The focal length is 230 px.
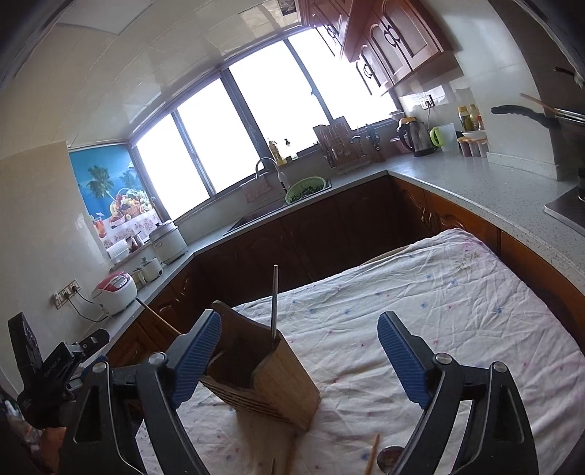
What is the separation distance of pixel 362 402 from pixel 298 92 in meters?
2.15

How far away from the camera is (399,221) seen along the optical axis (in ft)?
4.17

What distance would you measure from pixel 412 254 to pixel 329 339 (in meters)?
0.27

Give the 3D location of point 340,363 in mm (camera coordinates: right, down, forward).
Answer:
(67, 173, 311)

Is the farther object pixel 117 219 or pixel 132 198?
pixel 132 198

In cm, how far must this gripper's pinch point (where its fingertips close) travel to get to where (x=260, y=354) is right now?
15.5

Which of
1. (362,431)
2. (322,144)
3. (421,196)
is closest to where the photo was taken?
(362,431)

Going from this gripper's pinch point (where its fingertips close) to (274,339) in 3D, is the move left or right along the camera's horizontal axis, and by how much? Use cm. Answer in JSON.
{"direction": "left", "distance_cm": 2.5}

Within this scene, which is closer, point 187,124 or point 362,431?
point 362,431

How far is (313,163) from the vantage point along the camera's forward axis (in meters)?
1.70

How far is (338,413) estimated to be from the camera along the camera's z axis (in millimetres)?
235

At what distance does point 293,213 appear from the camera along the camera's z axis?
4.411 ft

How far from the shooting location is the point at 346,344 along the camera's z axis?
1.120 ft

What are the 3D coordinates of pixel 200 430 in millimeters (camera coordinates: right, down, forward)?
(-167, 308, 267)

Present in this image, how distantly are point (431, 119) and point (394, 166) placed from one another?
23.61 inches

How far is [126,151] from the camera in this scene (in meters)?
1.81

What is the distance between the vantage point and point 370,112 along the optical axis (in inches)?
64.19

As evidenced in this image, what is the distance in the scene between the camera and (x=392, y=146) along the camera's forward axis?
1.47m

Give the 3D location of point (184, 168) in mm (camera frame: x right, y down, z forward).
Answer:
(-1185, -865, 2034)

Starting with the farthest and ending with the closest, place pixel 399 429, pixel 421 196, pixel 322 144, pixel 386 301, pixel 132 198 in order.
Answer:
pixel 132 198 > pixel 322 144 > pixel 421 196 > pixel 386 301 > pixel 399 429

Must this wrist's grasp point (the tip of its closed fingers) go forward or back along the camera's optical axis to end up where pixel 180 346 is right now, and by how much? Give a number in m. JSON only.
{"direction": "back", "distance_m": 0.052}

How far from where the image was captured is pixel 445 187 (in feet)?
1.88

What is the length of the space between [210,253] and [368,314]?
1.36 metres

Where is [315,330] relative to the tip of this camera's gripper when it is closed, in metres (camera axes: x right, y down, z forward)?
(0.033, 0.113, 0.276)

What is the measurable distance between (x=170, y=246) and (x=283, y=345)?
1691mm

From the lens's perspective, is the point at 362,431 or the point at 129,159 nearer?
the point at 362,431

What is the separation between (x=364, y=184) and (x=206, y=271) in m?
1.25
